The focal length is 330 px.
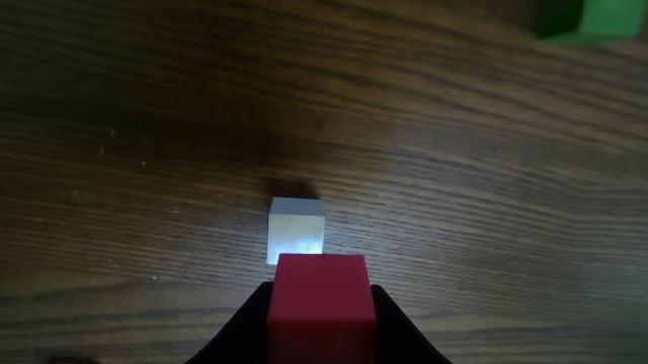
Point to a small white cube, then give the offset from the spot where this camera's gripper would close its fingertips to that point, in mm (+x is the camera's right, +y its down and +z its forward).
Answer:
(296, 232), offset (-10, -13, 54)

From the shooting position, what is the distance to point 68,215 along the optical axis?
0.169 meters

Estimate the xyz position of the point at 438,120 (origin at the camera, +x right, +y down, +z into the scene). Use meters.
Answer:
(0.063, -0.032, 0.169)

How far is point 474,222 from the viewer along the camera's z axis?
7.24 inches

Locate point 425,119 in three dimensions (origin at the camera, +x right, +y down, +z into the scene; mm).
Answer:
(56, -32, 168)

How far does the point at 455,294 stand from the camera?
0.194 metres

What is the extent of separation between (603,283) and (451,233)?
0.107 meters

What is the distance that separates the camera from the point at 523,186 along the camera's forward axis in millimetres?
181

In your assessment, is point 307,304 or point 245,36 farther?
point 245,36

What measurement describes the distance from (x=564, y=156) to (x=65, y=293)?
0.284 m

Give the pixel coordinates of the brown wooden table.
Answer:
(123, 121)

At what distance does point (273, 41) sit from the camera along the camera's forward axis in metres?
0.155

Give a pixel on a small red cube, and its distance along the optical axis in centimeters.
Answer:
(321, 288), 8.4 centimeters

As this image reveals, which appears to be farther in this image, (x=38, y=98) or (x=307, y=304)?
(x=38, y=98)

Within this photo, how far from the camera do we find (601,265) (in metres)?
0.196

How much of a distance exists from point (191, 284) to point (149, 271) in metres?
0.024

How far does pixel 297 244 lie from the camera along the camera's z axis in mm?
151

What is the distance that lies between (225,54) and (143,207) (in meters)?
0.089

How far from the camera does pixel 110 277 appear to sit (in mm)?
178

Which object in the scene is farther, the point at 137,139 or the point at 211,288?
the point at 211,288
